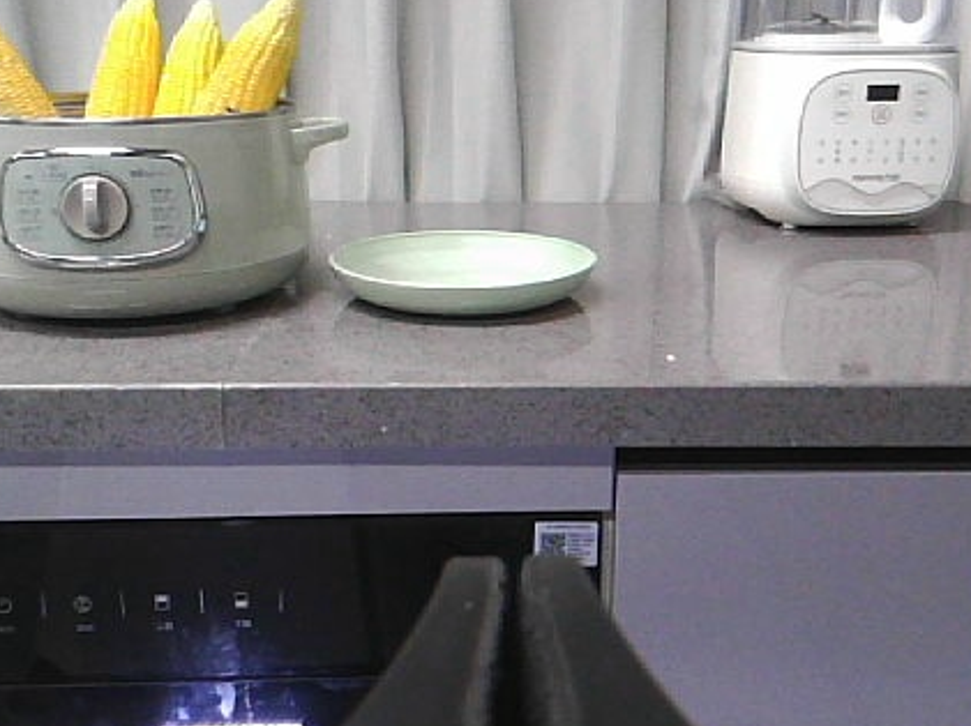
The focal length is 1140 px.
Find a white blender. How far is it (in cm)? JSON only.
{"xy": [842, 74], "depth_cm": 102.0}
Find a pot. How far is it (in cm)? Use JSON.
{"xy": [79, 217], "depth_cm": 68.8}
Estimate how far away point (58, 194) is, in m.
0.689
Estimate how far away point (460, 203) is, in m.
1.245
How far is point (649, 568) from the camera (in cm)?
69.7
